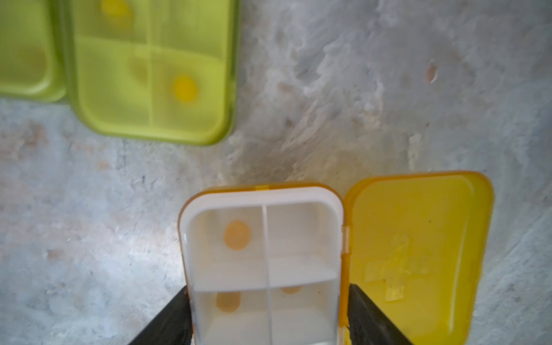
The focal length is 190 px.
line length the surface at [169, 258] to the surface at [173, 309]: 53 millimetres
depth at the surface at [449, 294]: 142 millimetres
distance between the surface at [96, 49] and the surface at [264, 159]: 88 millimetres
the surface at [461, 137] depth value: 126 millimetres
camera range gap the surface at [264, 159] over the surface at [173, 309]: 41 millimetres
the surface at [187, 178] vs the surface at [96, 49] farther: the surface at [187, 178]
